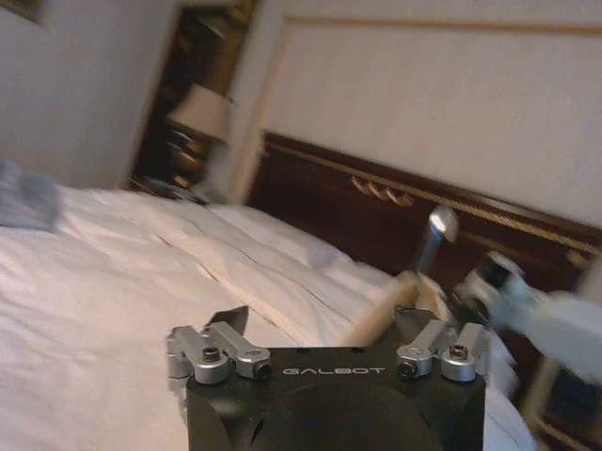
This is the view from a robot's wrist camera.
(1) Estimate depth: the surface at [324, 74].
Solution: 2.347 metres.
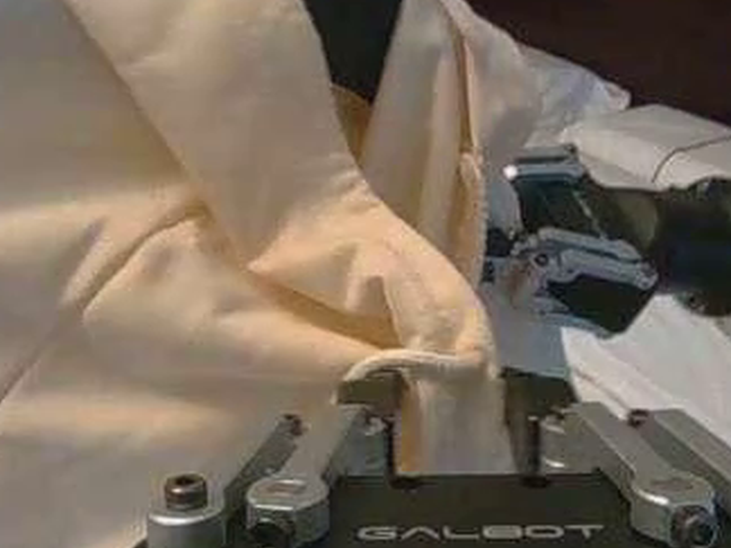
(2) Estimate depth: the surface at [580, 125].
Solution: 1.553 metres.
